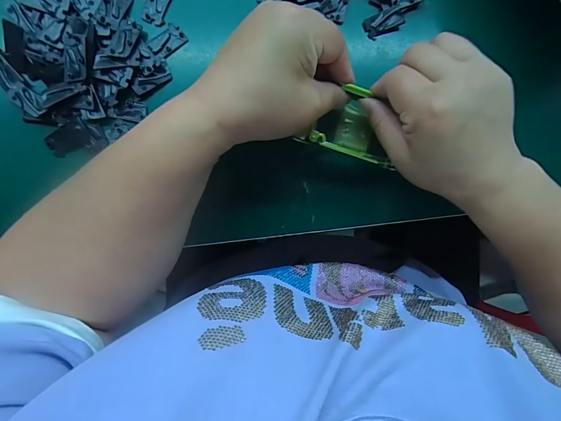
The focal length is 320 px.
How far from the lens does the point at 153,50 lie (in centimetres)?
27.6

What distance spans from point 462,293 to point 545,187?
275mm

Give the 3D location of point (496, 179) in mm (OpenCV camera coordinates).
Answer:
(155, -22, 220)

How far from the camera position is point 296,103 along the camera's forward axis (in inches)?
8.23

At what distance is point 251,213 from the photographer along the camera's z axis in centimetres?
29.6

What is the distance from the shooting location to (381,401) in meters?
0.163

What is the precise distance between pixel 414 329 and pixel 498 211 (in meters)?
0.108

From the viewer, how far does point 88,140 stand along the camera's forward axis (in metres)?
0.276

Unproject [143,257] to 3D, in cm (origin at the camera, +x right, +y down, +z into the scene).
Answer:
(-9.8, 3.4, 24.3)

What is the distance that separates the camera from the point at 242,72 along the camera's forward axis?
0.664ft

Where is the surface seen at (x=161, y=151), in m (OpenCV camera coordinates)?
(-0.072, -0.036, 0.205)

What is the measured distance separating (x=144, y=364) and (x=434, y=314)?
0.564 feet

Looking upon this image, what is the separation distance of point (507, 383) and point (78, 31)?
1.229 ft

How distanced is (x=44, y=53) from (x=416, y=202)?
1.080 ft

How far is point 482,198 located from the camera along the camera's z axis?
0.733 feet

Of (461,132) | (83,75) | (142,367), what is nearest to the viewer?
(142,367)

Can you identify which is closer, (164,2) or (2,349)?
(2,349)

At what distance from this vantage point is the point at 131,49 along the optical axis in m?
0.268

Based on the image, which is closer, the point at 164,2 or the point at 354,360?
the point at 354,360

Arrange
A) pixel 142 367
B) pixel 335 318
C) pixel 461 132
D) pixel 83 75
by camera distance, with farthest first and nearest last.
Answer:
pixel 83 75 > pixel 335 318 > pixel 461 132 > pixel 142 367

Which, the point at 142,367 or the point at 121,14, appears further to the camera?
the point at 121,14

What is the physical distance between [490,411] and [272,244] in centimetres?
34.9

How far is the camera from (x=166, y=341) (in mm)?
175
